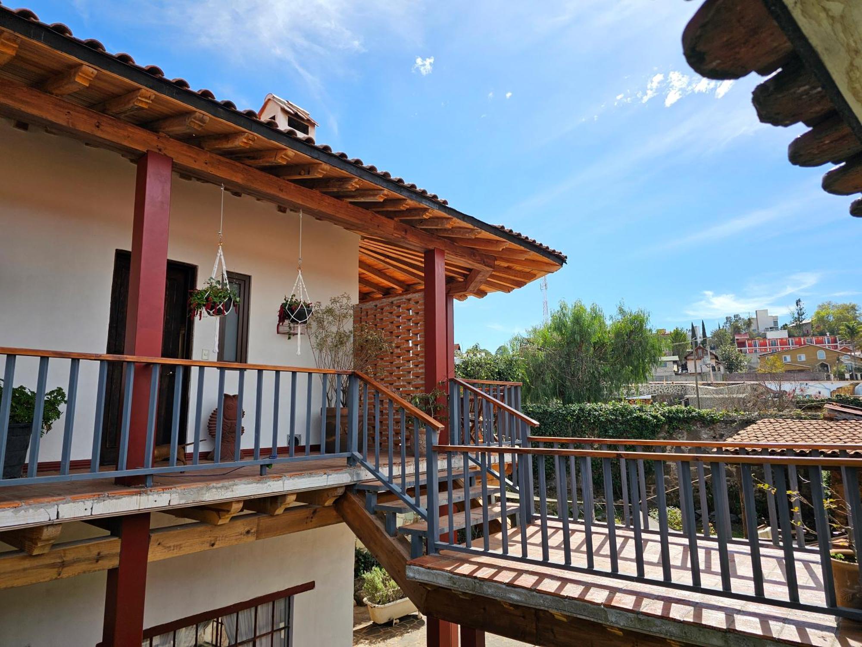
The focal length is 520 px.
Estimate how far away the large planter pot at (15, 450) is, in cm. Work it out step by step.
Edge pixels: (20, 423), (14, 478)
Actual size ≈ 36.7 cm
Apparent size = sqrt((20 - 14)^2 + (478 - 423)^2) = 55 px
Distance from the camera = focal length * actual size / apparent size = 520 * 36.7 / 55 = 347.0 cm
